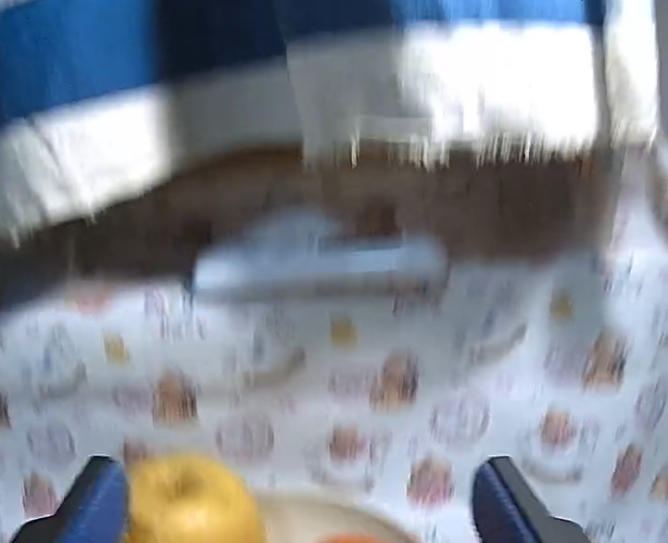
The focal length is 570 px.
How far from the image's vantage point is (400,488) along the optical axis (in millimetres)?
337

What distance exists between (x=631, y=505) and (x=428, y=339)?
18.1 centimetres

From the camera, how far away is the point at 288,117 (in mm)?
336

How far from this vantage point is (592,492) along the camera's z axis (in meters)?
0.302

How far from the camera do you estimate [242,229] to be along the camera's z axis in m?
0.405

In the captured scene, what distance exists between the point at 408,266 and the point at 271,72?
0.472 feet

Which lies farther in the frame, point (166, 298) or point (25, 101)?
point (166, 298)

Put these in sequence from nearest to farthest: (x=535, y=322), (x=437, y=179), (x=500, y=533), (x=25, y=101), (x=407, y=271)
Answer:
1. (x=500, y=533)
2. (x=25, y=101)
3. (x=407, y=271)
4. (x=535, y=322)
5. (x=437, y=179)

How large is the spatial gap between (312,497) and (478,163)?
0.272 m

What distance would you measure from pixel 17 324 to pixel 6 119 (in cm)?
14.1

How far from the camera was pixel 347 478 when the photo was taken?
33.9 centimetres

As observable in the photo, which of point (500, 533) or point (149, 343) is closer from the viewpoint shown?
point (500, 533)

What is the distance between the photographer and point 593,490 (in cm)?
30.2

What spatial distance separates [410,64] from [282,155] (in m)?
0.224

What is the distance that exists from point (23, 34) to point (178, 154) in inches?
4.45

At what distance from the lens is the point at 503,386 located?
1.076 ft

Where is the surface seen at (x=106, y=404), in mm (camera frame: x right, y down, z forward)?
(-140, 81, 322)

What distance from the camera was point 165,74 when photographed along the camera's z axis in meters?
0.293

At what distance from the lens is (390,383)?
327 mm

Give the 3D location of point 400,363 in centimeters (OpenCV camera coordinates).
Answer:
(3.9, 5.3, 32.5)

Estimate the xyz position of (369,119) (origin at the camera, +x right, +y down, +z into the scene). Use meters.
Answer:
(0.016, -0.066, 0.241)

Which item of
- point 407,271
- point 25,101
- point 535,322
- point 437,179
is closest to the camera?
point 25,101

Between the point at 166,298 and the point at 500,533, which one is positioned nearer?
the point at 500,533
